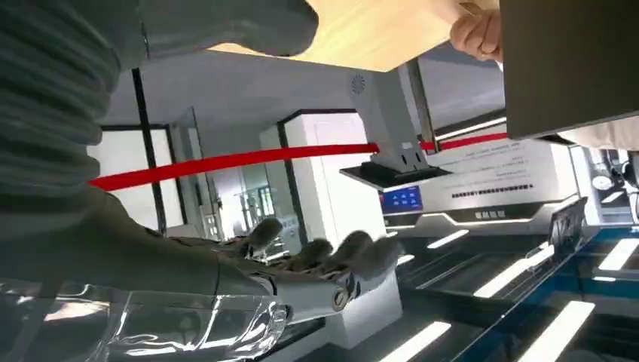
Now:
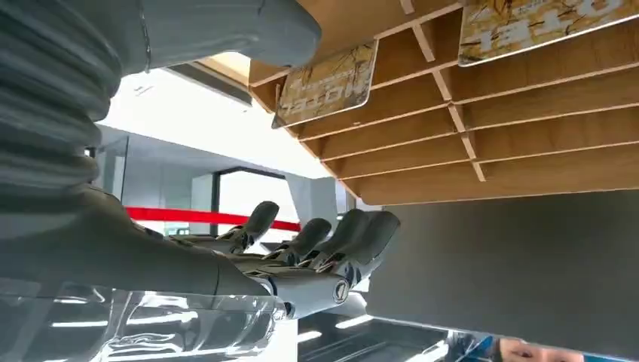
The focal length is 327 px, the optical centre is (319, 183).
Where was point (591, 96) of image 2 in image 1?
out of view
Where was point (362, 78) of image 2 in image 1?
out of view
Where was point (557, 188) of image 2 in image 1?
out of view
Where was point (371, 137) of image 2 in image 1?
out of view
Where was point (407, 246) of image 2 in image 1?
[552, 44]
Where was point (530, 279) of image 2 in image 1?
out of view
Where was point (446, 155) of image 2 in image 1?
out of view
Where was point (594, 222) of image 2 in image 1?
out of view
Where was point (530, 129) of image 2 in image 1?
out of view
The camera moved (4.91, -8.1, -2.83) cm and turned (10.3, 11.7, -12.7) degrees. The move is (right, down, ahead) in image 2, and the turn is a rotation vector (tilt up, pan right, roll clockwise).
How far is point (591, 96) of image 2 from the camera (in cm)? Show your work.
Match in image 1: out of view, so can't triangulate
Estimated depth ≈ 14.8 cm
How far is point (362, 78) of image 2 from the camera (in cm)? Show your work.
Match in image 1: out of view, so can't triangulate
Estimated depth ≈ 14.0 cm
